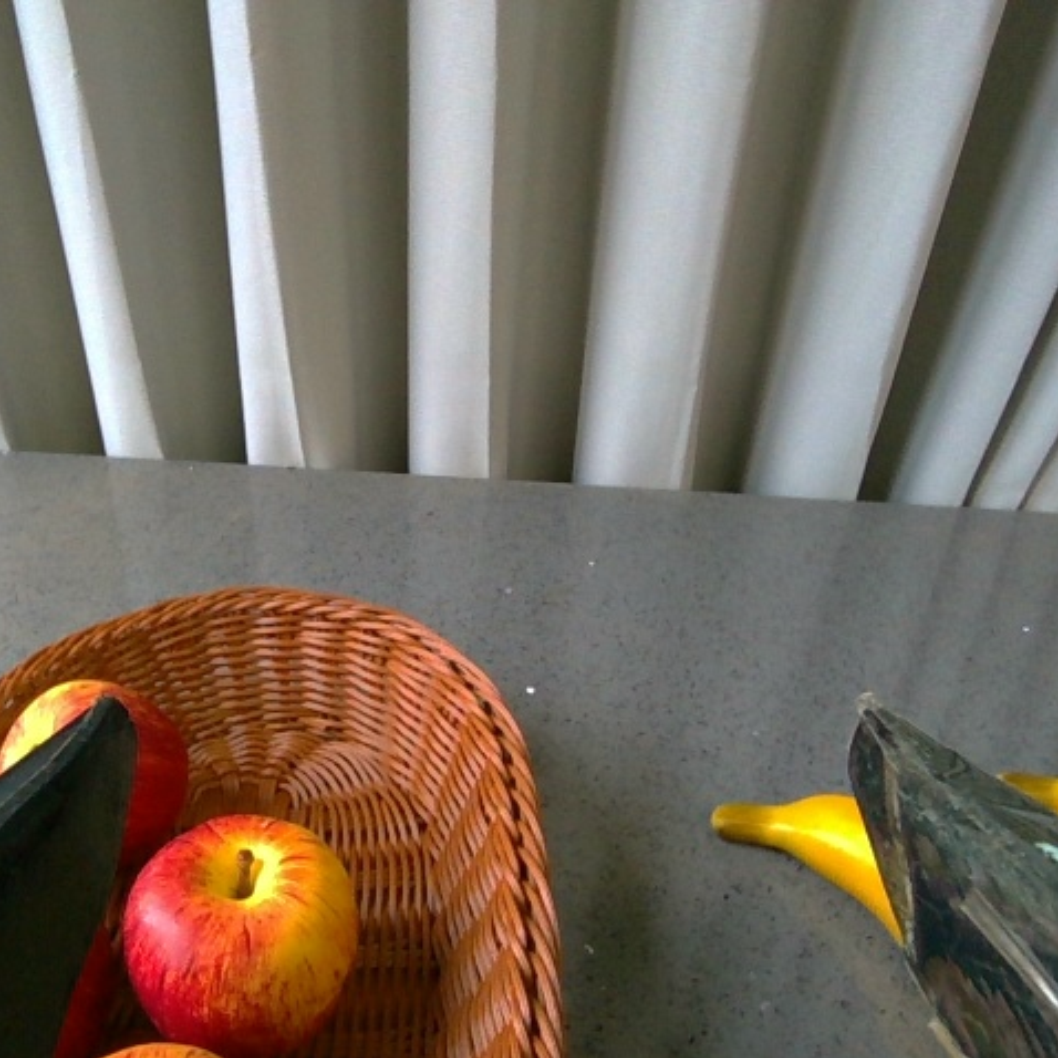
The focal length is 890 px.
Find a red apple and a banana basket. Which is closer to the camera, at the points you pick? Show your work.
Red apple: pixel (240, 913), depth ~ 26.1 cm
Banana basket: pixel (328, 713), depth ~ 42.3 cm
Compare the depths: 26.1 < 42.3
Closer to the camera: red apple
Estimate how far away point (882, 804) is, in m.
0.092
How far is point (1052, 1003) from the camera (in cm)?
7.0
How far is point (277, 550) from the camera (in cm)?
60.0
